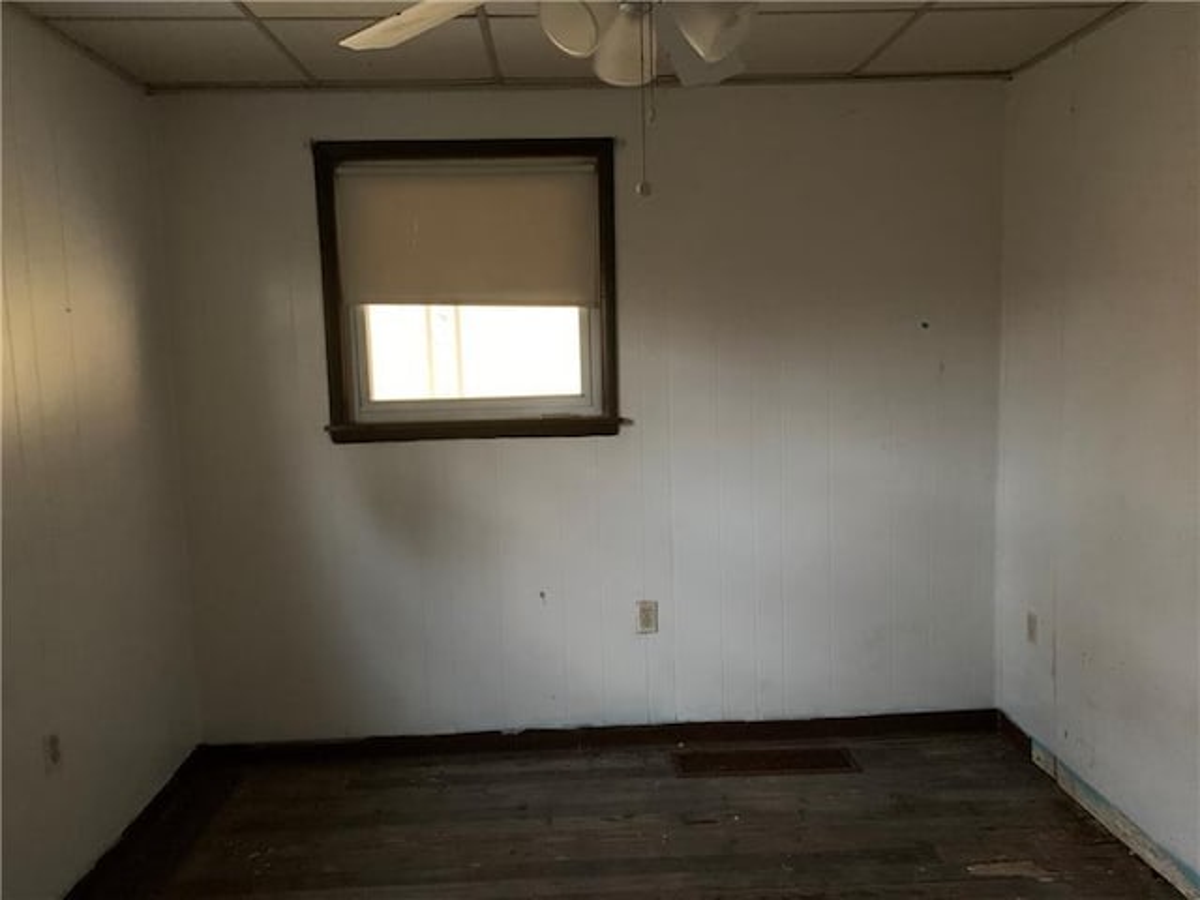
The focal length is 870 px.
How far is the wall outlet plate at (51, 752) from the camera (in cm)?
215.0
